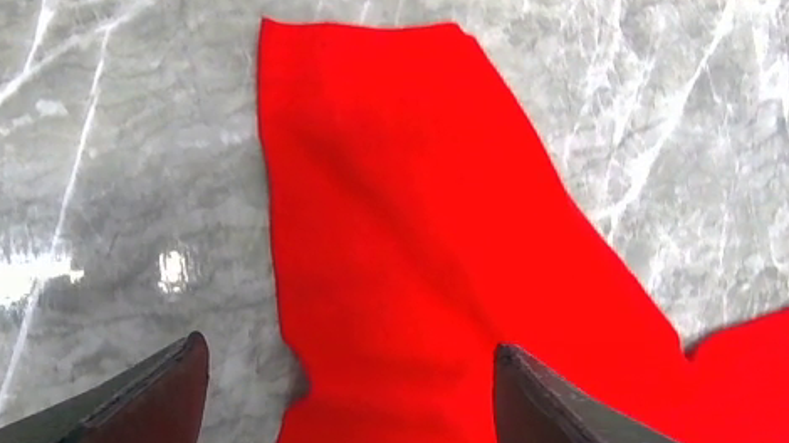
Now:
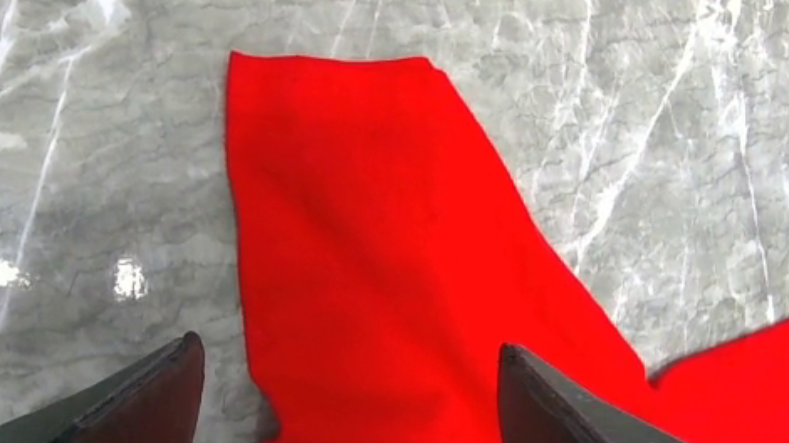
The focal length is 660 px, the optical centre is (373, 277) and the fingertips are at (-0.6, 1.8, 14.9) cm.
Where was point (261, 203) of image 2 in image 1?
[292, 170]
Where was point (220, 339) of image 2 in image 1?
[254, 301]
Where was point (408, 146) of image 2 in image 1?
[438, 112]
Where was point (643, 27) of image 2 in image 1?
out of view
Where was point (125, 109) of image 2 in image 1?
[160, 77]
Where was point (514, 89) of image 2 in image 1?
[545, 54]
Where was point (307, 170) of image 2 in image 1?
[337, 136]
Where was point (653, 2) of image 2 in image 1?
out of view
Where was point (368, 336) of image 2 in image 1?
[396, 301]
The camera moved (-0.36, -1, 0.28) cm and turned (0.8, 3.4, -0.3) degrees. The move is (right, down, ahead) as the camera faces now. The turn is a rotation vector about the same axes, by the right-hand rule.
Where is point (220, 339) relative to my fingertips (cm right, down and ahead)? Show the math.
In image 1: (254, 301)
Lens distortion: small
With the camera's turn undone = (254, 301) rotated by (-0.8, -3.4, 0.3) degrees = (213, 310)
Disparity in y = 310 - 339 = -29 px
Pixels from centre = 310 - 277 = 33 px
Depth = (focal length * move down - pixels from centre * move ahead) / disparity = (660 * (-1) - 33 * 0.28) / (-29) = (-660 - 9.24) / (-29) = -669.24 / (-29) = 23.1 cm
Right of the camera = (x - centre x) * depth / focal length = (220 - 373) * 23.1 / 660 = -5.4 cm
Down from the camera = (y - centre y) * depth / focal length = (339 - 277) * 23.1 / 660 = 2.2 cm
From the fingertips = (right, down, depth) - fingertips = (-5.4, 2.2, 23.1) - (-0.6, 1.8, 14.9) = (-4.8, 0.4, 8.2) cm
Would the fingertips close on that exact spot? no
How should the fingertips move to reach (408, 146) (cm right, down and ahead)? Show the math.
In image 1: (438, 112)
Lens distortion: small
With the camera's turn undone = (438, 112) rotated by (-0.8, -3.4, 0.3) degrees = (399, 123)
Disparity in y = 123 - 146 = -23 px
Pixels from centre = 123 - 277 = -154 px
Depth = (focal length * move down - pixels from centre * move ahead) / disparity = (660 * (-1) - (-154) * 0.28) / (-23) = (-660 - (-43.12)) / (-23) = -616.88 / (-23) = 26.8 cm
Right of the camera = (x - centre x) * depth / focal length = (408 - 373) * 26.8 / 660 = 1.4 cm
Down from the camera = (y - centre y) * depth / focal length = (146 - 277) * 26.8 / 660 = -5.3 cm
From the fingertips = (right, down, depth) - fingertips = (1.4, -5.3, 26.8) - (-0.6, 1.8, 14.9) = (2.0, -7.1, 11.9) cm
Would the fingertips close on that exact spot? no
